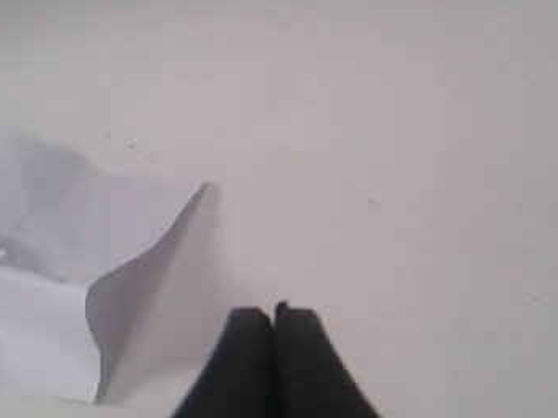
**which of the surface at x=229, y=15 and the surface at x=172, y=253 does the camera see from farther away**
The surface at x=229, y=15.

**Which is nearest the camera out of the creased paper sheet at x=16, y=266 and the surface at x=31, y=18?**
The creased paper sheet at x=16, y=266.

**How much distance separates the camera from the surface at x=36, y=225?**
33.9 centimeters.

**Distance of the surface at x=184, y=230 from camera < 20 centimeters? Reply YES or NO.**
NO.

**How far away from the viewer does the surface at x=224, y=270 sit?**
32.9 centimeters.

